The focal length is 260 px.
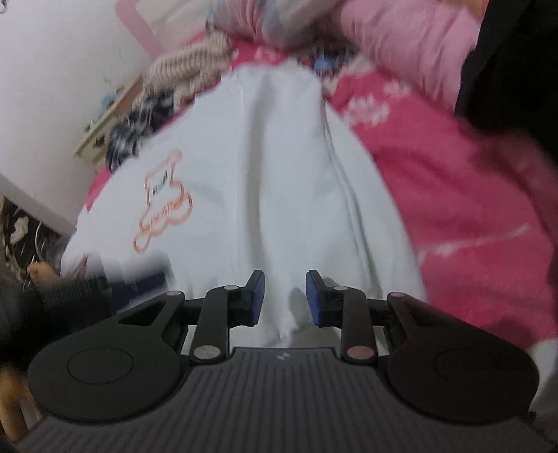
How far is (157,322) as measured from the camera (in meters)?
0.066

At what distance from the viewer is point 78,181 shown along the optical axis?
132.1cm

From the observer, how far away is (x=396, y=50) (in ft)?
0.664

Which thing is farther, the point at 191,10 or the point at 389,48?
the point at 191,10

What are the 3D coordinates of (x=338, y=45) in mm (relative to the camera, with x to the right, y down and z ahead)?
(86, -281, 343)

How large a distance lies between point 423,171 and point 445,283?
0.096m

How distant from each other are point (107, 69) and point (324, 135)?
5.563 feet

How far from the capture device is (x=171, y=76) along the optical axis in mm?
531

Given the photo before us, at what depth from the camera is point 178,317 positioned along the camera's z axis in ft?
0.256

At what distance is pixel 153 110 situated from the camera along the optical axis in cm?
54.8

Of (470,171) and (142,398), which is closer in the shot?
(142,398)

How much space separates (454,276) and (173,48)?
150.5 cm

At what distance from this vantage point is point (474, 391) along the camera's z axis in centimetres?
3.6

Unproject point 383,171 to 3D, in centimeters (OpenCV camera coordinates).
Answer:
(8.7, -4.4, 21.5)

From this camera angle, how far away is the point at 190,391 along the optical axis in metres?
0.043

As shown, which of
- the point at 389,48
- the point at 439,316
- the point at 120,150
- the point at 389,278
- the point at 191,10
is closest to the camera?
the point at 439,316

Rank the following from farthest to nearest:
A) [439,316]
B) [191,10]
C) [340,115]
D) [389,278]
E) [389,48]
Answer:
[191,10] → [340,115] → [389,48] → [389,278] → [439,316]

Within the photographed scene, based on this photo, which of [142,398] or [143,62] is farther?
[143,62]

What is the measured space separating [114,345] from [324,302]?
0.073 m

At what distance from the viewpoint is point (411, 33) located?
18.1 centimetres

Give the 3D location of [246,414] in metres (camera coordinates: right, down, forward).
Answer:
(-0.007, 0.036, 0.039)

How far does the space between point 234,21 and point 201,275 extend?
0.478 meters
